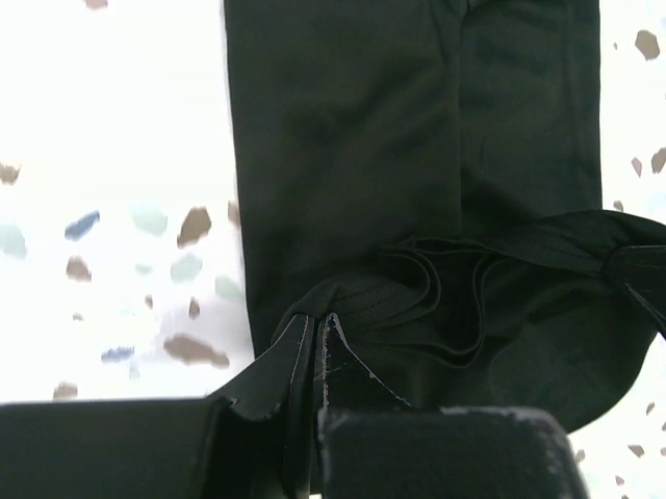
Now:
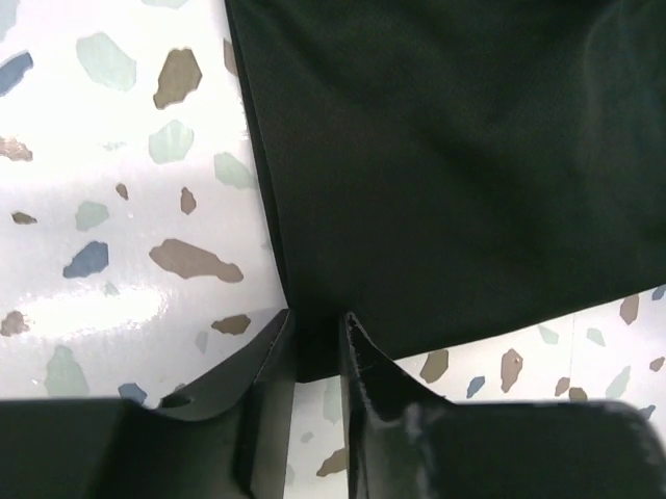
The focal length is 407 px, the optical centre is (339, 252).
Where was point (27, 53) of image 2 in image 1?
[97, 212]
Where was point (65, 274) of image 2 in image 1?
[103, 358]
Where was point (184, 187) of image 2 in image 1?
[193, 297]
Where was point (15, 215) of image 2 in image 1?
[74, 315]
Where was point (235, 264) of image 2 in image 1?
[225, 354]
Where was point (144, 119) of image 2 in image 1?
[169, 253]
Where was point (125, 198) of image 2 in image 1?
[150, 306]
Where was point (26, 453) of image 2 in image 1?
on the gripper
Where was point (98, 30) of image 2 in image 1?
[144, 196]
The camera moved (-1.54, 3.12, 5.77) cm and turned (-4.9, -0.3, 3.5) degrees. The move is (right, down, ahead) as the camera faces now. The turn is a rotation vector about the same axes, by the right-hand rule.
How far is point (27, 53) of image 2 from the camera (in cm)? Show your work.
Match in image 1: (97, 212)
Lens distortion: small
Corrected for the turn = (97, 212) rotated by (4.9, 0.3, -3.5) degrees = (94, 192)
Shift in y = 192 - 53 = 139 px
Pixels from centre = 192 - 252 = -60 px
Depth = (focal length · move down - pixels from centre · move ahead) / shift = (407 · 3.12 - (-60) · 5.77) / 139 = (1269.84 - (-346.2)) / 139 = 1616.04 / 139 = 11.6 cm
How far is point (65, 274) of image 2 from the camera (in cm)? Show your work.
Match in image 1: (103, 358)
Lens distortion: small
Corrected for the turn = (103, 358) rotated by (4.9, 0.3, -3.5) degrees = (116, 335)
Shift in y = 335 - 274 = 61 px
Pixels from centre = 335 - 252 = 83 px
Depth = (focal length · move down - pixels from centre · move ahead) / shift = (407 · 3.12 - 83 · 5.77) / 61 = (1269.84 - 478.91) / 61 = 790.93 / 61 = 13.0 cm
